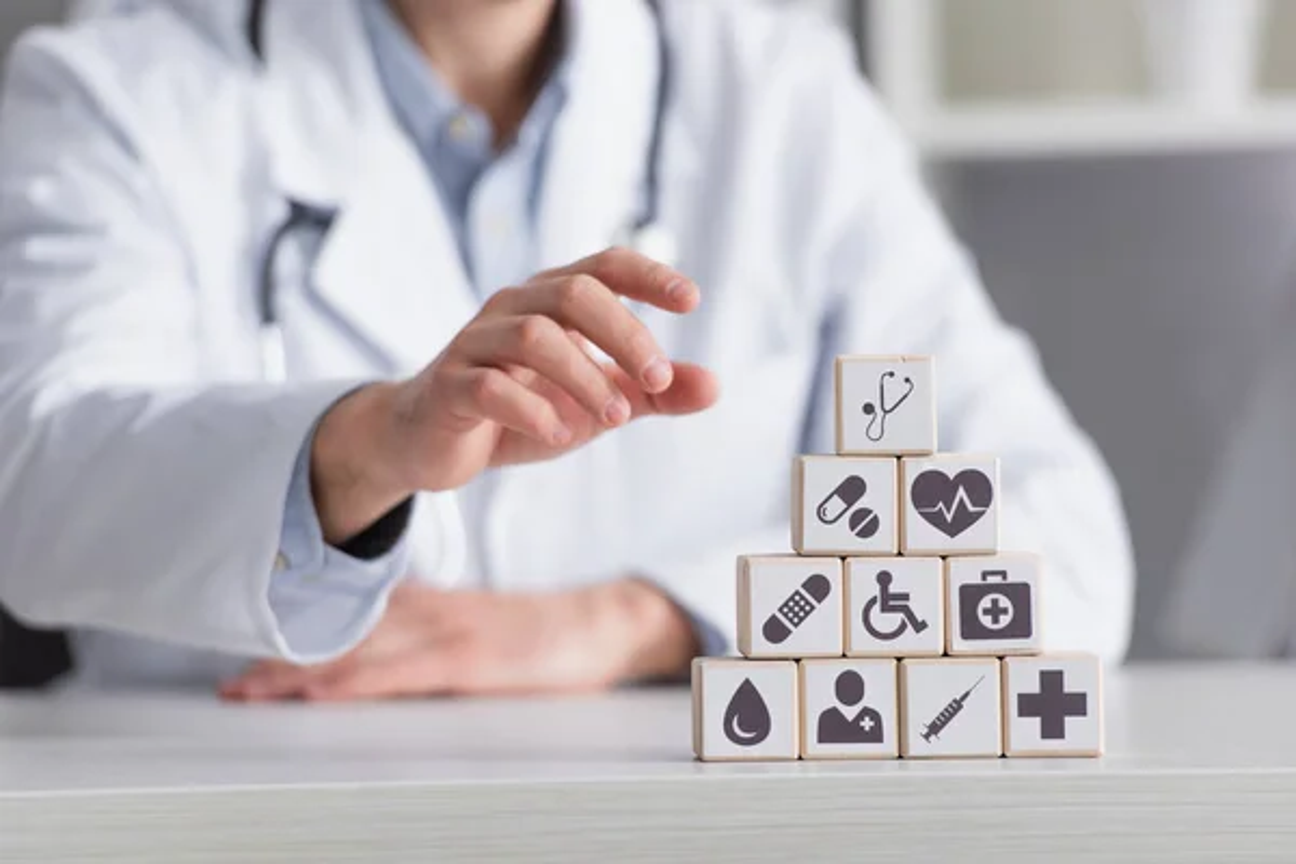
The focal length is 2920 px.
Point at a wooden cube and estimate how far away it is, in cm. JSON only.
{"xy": [744, 709], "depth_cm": 85.2}
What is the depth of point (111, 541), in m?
1.13
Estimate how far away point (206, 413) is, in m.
1.11
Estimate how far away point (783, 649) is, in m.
0.86
